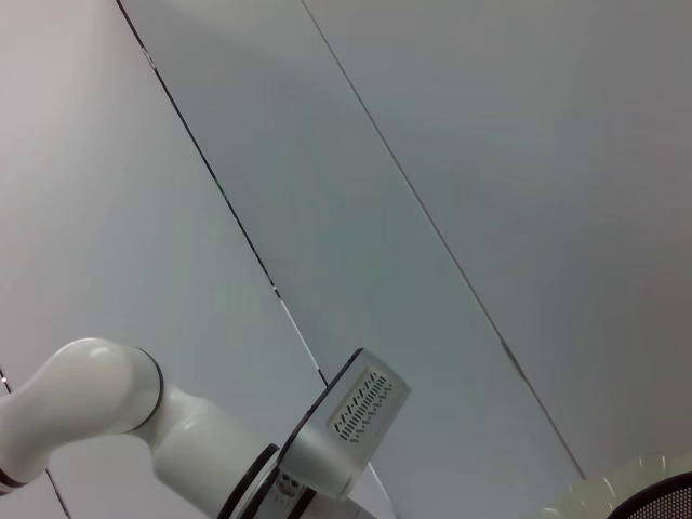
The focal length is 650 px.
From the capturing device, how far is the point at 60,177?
3.155 ft

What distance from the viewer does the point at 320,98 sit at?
813 mm

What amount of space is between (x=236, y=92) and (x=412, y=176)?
356 mm

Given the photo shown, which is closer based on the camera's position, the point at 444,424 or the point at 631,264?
the point at 631,264

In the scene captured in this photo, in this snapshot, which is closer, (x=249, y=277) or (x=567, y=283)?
(x=567, y=283)

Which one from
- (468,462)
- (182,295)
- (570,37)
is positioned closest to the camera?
(570,37)

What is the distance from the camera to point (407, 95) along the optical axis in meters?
0.698

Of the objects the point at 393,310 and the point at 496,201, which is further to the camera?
the point at 393,310

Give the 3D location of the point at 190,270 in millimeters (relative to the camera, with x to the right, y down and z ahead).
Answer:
(-249, 15, 1004)

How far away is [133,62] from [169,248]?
1.099 feet

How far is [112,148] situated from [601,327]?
76.2 cm

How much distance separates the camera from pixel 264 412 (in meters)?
0.975

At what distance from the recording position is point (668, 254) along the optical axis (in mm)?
539

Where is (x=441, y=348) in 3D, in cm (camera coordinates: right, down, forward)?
(10.8, 10.7, 79.7)

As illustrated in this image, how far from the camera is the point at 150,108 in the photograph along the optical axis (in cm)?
107.7

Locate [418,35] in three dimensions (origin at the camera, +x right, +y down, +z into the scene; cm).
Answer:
(6.6, -22.6, 65.9)

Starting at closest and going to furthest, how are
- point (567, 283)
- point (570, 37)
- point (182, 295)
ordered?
point (570, 37) → point (567, 283) → point (182, 295)

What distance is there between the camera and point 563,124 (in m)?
0.570

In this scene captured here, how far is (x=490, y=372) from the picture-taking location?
0.746 m

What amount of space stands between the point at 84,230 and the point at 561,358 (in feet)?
2.222

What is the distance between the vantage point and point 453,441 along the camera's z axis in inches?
33.06

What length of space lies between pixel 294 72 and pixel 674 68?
0.476 metres

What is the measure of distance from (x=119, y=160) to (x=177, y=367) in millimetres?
334
